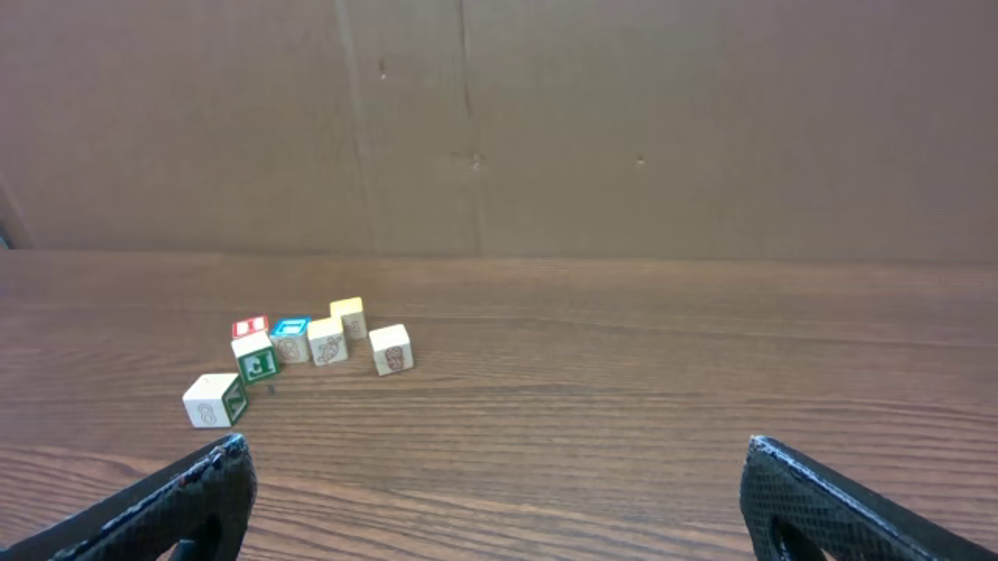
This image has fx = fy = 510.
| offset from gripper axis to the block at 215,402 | left 212 millimeters; down 171 millimeters |
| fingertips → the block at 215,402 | 358 millimeters |
